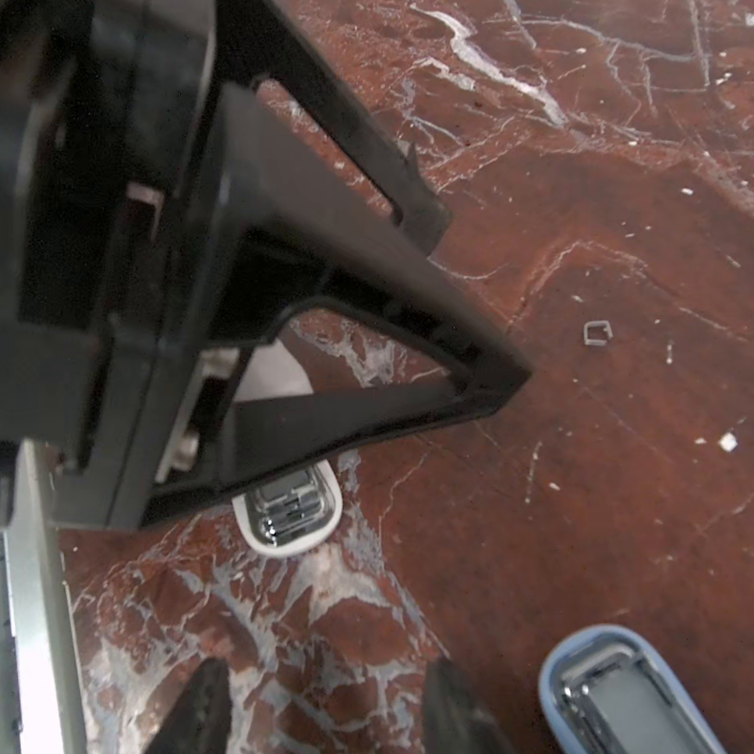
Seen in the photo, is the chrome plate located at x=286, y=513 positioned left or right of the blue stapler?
left
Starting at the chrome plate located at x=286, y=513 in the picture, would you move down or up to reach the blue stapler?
down
